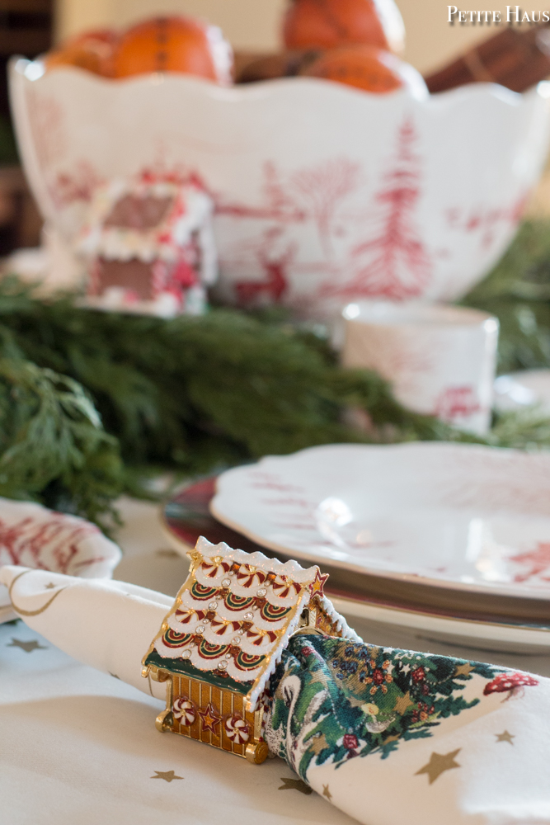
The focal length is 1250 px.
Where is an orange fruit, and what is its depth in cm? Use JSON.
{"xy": [368, 70], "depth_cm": 71.0}
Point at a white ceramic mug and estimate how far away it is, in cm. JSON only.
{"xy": [428, 357], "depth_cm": 66.6}
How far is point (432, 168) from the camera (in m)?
0.723
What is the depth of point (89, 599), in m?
0.446
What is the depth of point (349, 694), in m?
0.413
